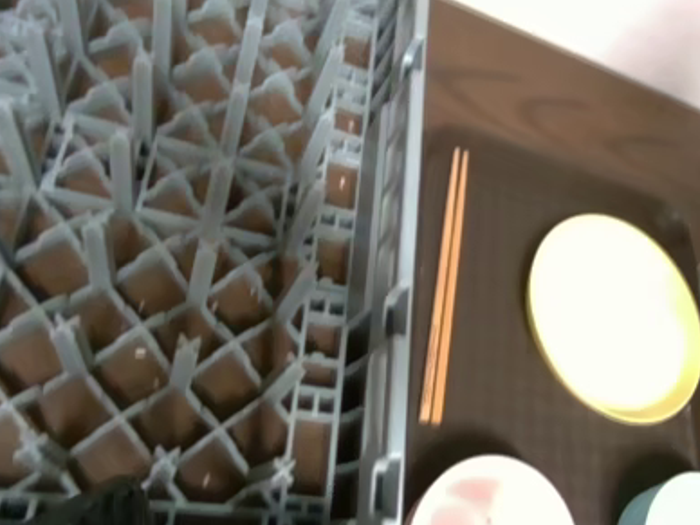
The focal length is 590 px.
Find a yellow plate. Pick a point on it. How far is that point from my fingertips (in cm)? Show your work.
Where the fingertips would meet: pixel (415, 511), depth ≈ 9.5 cm
Yellow plate: pixel (616, 320), depth ≈ 51.5 cm
Ahead = object depth - fingertip depth = 51.5 - 9.5 = 42.0 cm
Right of the fingertips ≈ 17.2 cm
Down from the fingertips ≈ -1.9 cm
Total distance = √(ahead² + right² + down²) = √(42.0² + 17.2² + (-1.9)²) = 45.4 cm
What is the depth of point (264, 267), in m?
0.396
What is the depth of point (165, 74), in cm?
40.4
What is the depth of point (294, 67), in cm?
45.8
